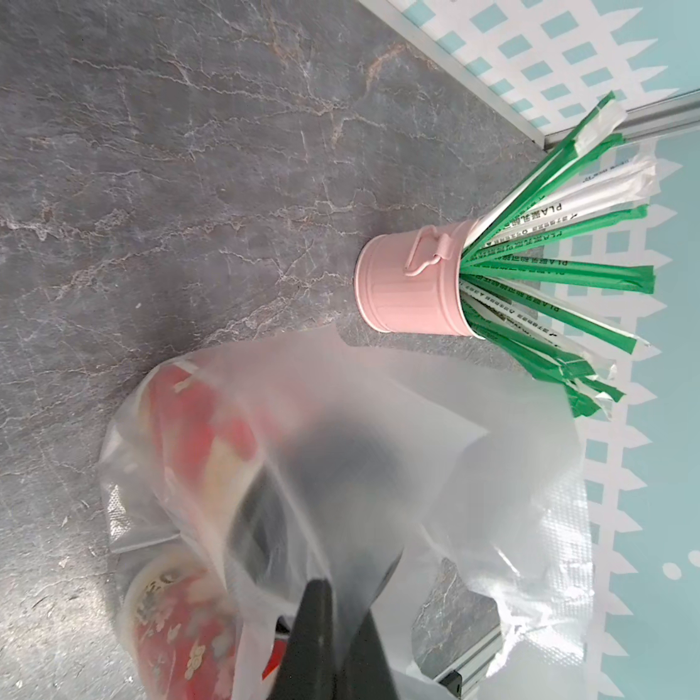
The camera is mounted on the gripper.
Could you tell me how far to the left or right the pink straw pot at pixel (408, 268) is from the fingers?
It comes to 6.7 cm right.
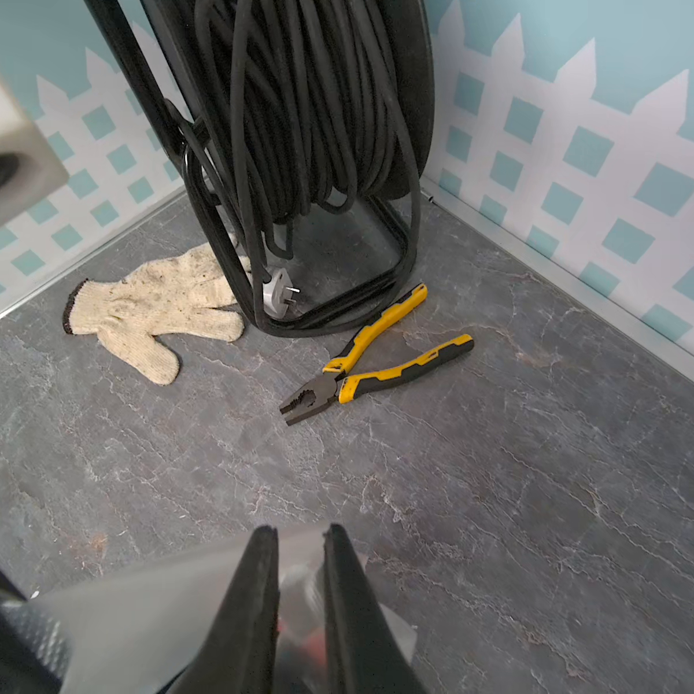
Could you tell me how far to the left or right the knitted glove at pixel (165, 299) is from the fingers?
It comes to 15.2 cm left.
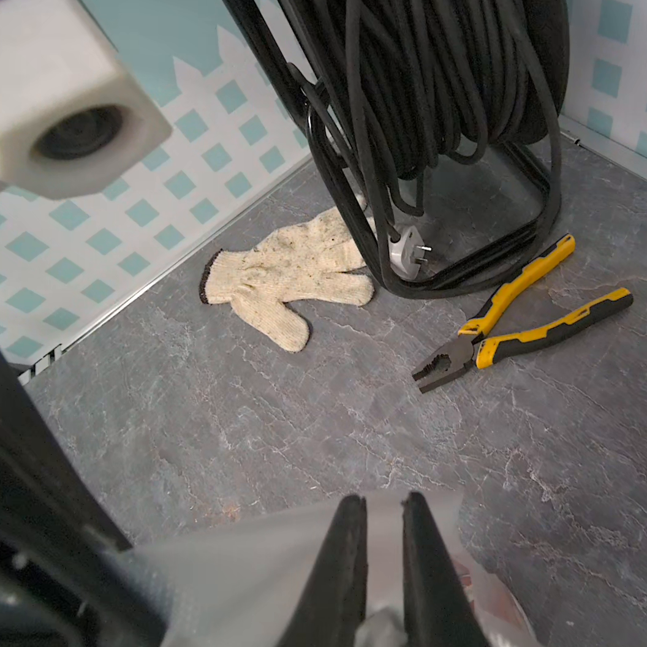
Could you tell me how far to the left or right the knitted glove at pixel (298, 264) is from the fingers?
It comes to 9.7 cm left.
